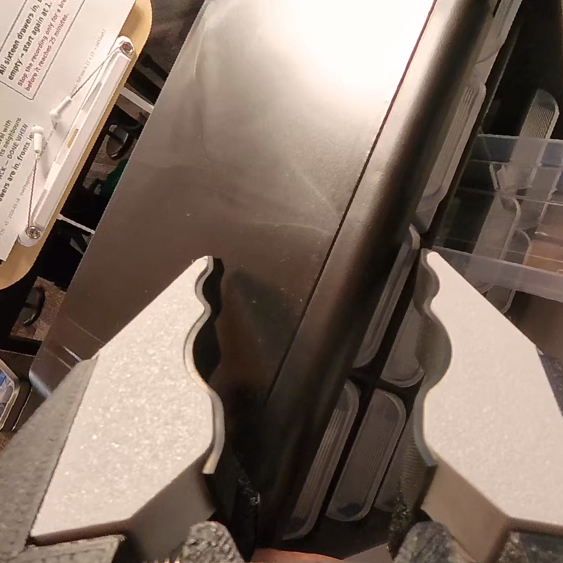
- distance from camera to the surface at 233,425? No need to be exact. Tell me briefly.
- The surface at 233,425 lies at roughly 13 cm from the camera.
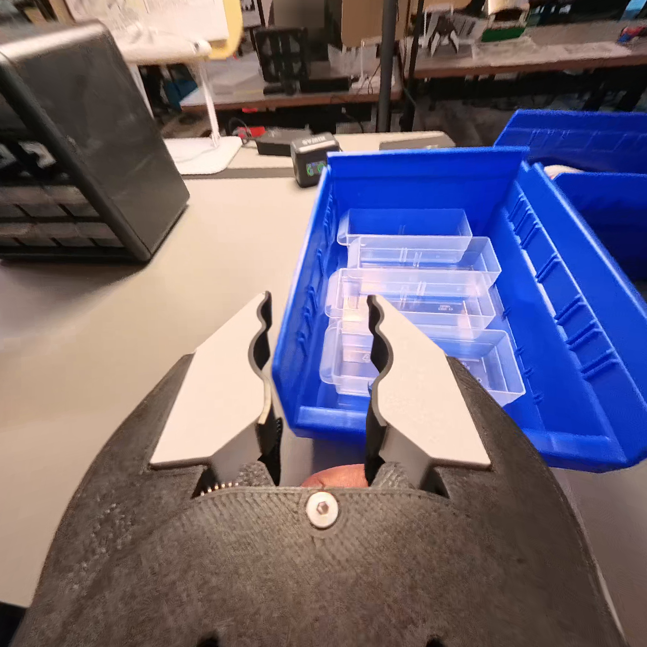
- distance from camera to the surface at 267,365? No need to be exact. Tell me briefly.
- The surface at 267,365 lies at roughly 27 cm from the camera.
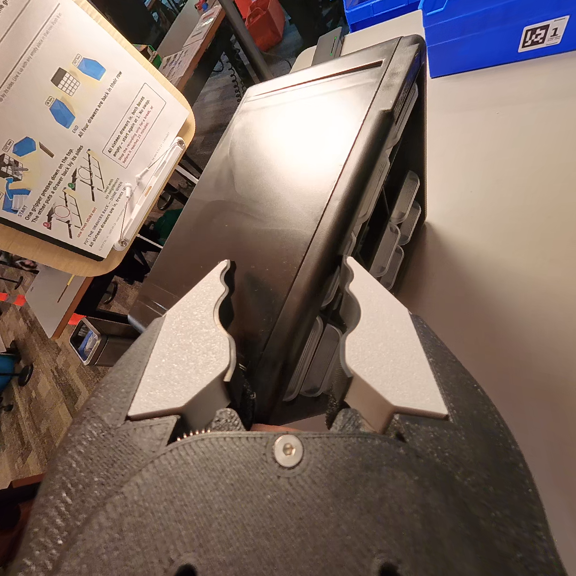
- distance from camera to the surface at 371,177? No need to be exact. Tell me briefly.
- The surface at 371,177 lies at roughly 15 cm from the camera.
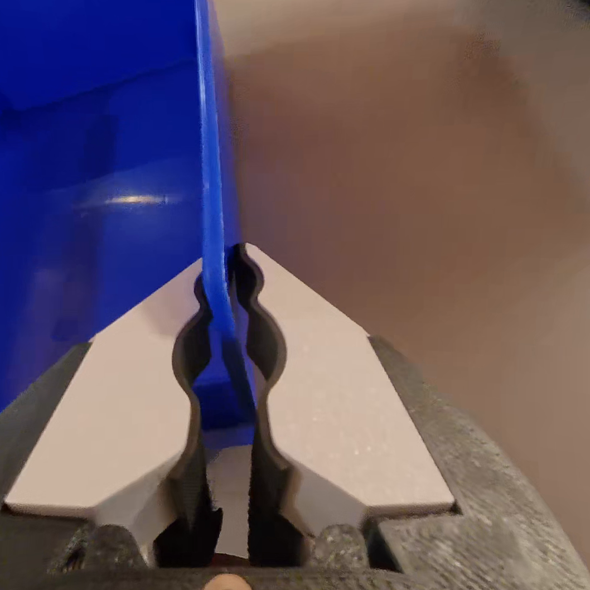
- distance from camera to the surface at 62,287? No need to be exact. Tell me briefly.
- The surface at 62,287 lies at roughly 23 cm from the camera.
